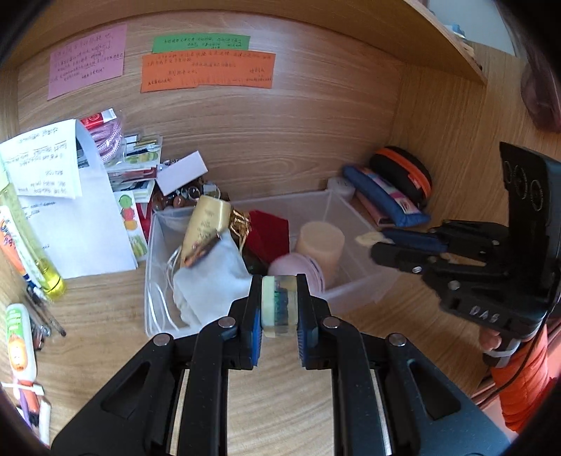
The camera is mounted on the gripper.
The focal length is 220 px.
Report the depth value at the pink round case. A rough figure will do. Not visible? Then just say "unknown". I'd say 204mm.
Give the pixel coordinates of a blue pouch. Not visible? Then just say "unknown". x=385, y=200
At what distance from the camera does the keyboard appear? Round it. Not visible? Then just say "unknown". unknown
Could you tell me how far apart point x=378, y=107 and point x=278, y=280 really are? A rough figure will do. Around 472mm.
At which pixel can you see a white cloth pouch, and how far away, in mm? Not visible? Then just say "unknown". x=210, y=270, 177mm
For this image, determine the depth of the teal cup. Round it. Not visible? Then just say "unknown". unknown
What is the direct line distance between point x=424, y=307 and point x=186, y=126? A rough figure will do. Looks like 453mm.
